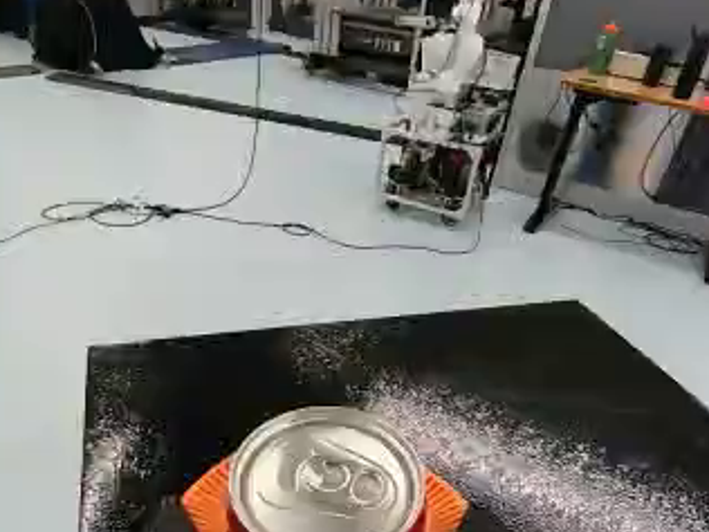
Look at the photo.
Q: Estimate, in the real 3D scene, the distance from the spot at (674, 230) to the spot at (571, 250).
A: Approx. 2.6 ft.
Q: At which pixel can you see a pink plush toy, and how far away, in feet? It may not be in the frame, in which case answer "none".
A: none
